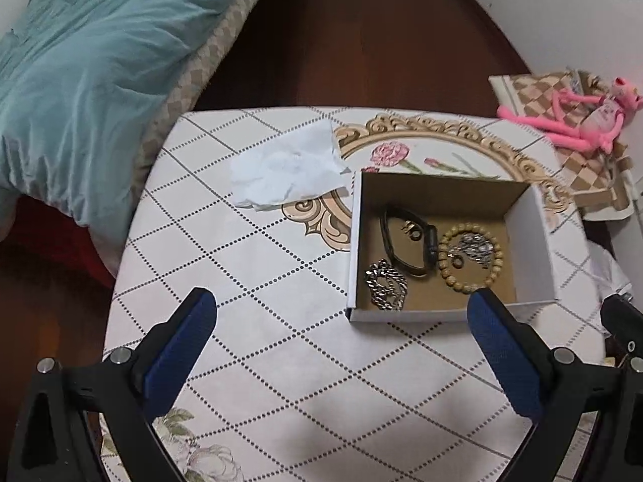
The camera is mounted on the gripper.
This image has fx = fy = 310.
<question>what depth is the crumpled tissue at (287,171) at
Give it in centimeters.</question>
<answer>Roughly 34.6 cm from the viewpoint.</answer>
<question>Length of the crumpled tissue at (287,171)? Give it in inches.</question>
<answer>close to 5.1 in</answer>
